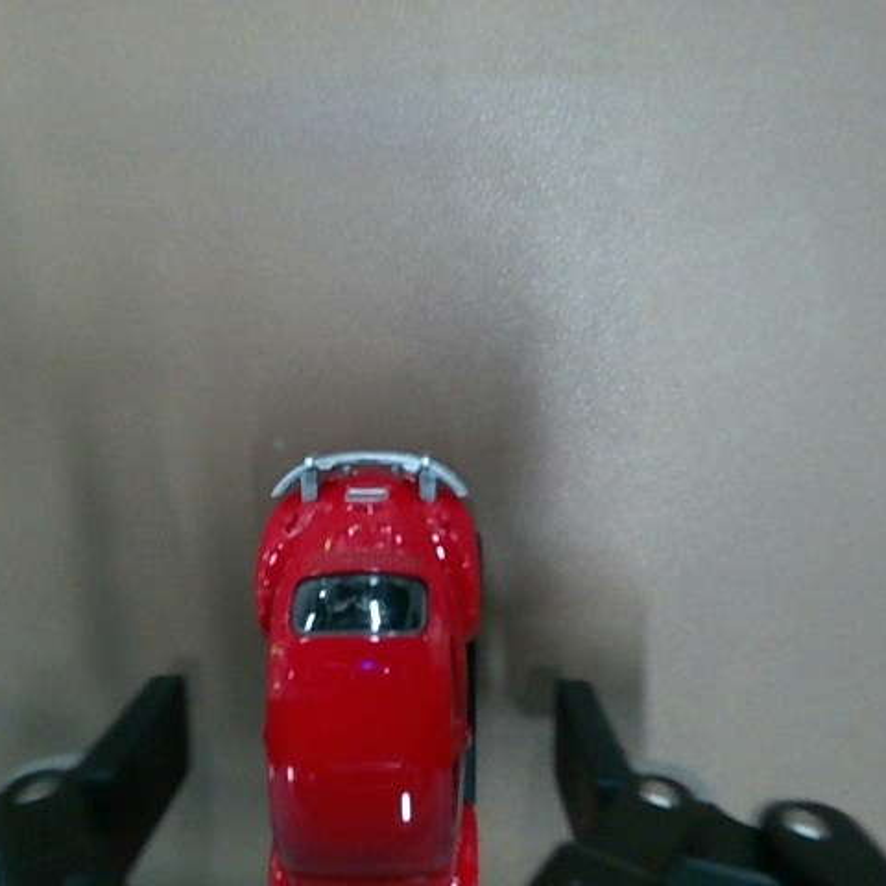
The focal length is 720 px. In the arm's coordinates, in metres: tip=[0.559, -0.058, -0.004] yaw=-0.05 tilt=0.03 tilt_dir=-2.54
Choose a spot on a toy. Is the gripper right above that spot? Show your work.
Toy: at (368, 711)
Going straight down, the gripper lands at: (378, 705)
Gap right in the picture ≈ 0.002 m
Gap up in the picture ≈ 0.022 m
Picture right, in the arm's axes = (cos(yaw), sin(yaw)) = (cos(-0.05), sin(-0.05)) = (0.999, -0.050)
Picture up, in the arm's axes = (-sin(yaw), cos(yaw)) = (0.050, 0.999)
Move = gap right · picture right + gap up · picture up = 0.002 · (0.999, -0.050) + 0.022 · (0.050, 0.999) = (0.003, 0.022) m
Goal = tip + move = (0.559, -0.058) + (0.003, 0.022) = (0.562, -0.036) m
Distance to move = √(0.003² + 0.022²) = 0.022 m
Lined up (within 0.02 m)? 0.022 ≥ 0.02, so no
